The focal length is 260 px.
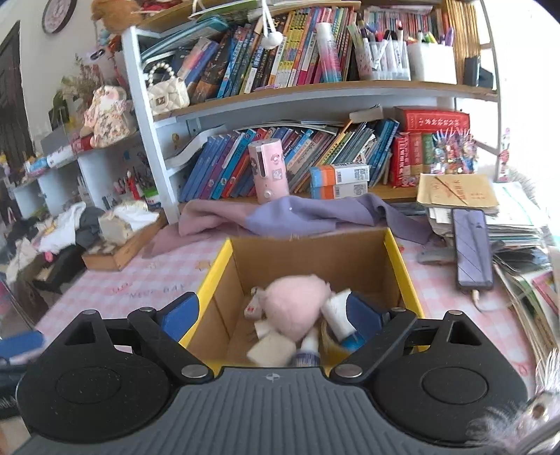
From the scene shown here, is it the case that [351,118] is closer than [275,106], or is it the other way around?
[351,118]

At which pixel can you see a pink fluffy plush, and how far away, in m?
(296,305), 0.311 m

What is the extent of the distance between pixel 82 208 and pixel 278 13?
2.796ft

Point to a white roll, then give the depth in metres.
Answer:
(336, 312), 0.301 metres

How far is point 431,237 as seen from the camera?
1.632ft

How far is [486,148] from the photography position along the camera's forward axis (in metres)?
0.515

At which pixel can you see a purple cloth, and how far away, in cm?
(315, 217), 58.8 cm

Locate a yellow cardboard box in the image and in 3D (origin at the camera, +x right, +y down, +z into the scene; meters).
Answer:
[397, 259], at (0.153, 0.031, 0.289)

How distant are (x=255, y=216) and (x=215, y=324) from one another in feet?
0.998

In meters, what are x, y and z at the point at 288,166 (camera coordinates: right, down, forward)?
(0.047, -0.179, 0.682)

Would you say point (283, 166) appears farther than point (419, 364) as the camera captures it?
Yes

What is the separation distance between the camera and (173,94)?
572 millimetres

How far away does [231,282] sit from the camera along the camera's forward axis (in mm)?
386

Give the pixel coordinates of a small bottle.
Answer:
[310, 347]

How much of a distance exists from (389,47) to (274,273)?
527mm

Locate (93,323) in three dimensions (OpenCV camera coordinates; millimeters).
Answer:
(-60, 30, 69)

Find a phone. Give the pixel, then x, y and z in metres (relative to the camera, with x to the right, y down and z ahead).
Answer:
(473, 249), at (0.350, 0.027, 0.355)

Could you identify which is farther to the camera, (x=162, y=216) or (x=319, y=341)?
(x=162, y=216)

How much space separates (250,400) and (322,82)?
0.610m

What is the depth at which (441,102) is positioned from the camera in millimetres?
666

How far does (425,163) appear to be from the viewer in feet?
2.156

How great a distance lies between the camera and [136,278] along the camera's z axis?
546mm

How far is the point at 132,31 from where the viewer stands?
0.467 m
